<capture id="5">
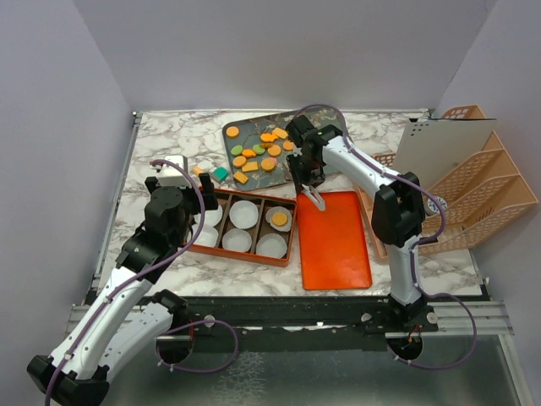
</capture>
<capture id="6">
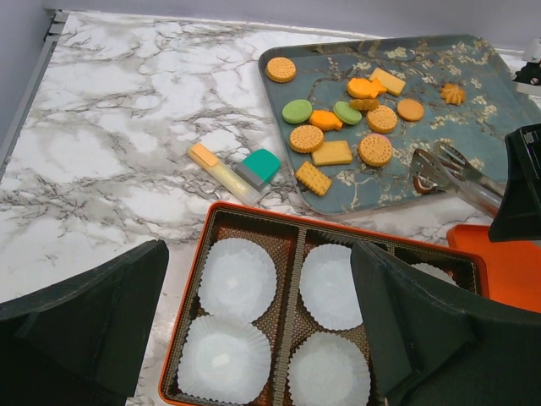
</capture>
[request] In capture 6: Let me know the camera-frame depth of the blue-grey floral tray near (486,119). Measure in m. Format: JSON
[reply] {"estimate_m": 0.543}
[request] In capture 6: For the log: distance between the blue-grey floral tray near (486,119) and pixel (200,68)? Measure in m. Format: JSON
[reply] {"estimate_m": 0.475}
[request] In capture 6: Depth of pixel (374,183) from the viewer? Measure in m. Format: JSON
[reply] {"estimate_m": 0.463}
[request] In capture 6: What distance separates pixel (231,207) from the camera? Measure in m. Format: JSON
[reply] {"estimate_m": 0.374}
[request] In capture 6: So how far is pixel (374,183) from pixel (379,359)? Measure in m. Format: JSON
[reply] {"estimate_m": 0.375}
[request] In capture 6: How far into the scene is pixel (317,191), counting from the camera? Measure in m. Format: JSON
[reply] {"estimate_m": 0.432}
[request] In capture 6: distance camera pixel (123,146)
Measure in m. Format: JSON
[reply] {"estimate_m": 0.450}
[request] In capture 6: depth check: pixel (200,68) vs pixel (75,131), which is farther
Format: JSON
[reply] {"estimate": "pixel (200,68)"}
